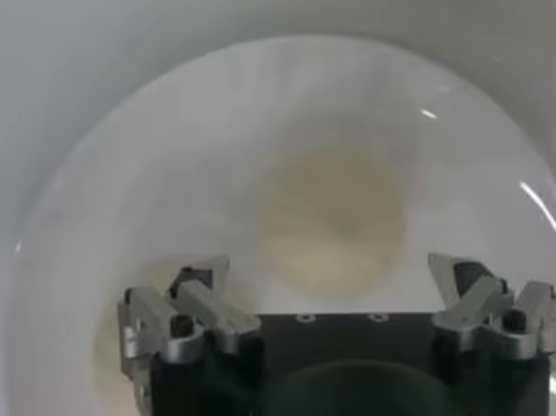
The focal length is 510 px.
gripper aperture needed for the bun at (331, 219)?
approximately 8 centimetres
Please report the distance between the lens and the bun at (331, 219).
approximately 28 centimetres
